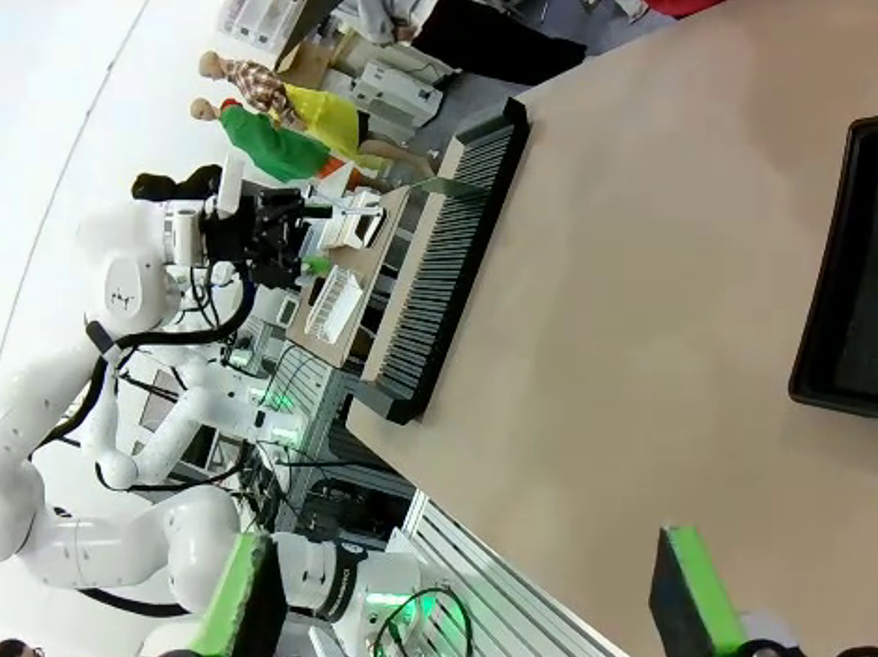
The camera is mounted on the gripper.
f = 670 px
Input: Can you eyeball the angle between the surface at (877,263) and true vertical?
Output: Approx. 88 degrees.
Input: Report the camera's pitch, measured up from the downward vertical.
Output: Approx. 69 degrees.
